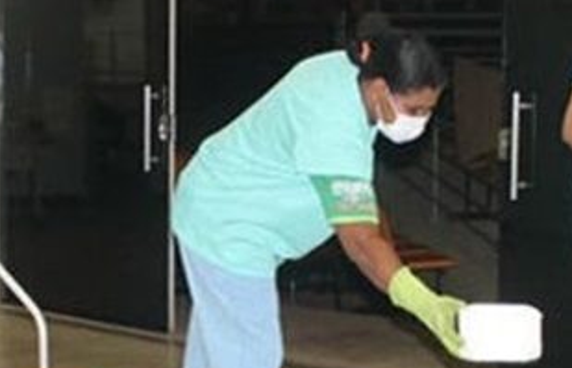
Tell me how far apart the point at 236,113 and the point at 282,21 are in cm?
67

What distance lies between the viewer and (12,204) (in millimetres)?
7708

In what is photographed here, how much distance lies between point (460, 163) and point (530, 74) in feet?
9.33

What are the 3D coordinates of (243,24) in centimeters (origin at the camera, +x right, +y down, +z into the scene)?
(-20, -74, 744)

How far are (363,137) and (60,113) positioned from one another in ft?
14.0

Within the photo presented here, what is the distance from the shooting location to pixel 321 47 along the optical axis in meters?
7.25

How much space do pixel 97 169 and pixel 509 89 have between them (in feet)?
8.13

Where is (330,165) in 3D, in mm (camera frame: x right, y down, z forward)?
(93, -38, 3326)

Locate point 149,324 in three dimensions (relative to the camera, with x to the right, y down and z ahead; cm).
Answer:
(-60, 62, 702)

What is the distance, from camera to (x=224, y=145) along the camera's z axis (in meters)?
3.72

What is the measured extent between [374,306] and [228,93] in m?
1.28

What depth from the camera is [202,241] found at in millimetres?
3696

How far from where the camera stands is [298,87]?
3.50 metres

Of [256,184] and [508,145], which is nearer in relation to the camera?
[256,184]

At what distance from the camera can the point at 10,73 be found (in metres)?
7.70

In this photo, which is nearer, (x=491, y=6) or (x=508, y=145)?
(x=508, y=145)

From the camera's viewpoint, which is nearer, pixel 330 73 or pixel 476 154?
pixel 330 73

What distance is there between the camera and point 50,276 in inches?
297

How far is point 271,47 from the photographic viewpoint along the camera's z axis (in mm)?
7429

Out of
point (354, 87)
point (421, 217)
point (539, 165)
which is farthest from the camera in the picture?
point (421, 217)

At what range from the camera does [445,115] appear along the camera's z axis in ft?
26.5

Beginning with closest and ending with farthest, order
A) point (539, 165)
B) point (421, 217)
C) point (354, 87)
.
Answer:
1. point (354, 87)
2. point (539, 165)
3. point (421, 217)

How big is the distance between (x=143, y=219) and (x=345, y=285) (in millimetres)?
1486
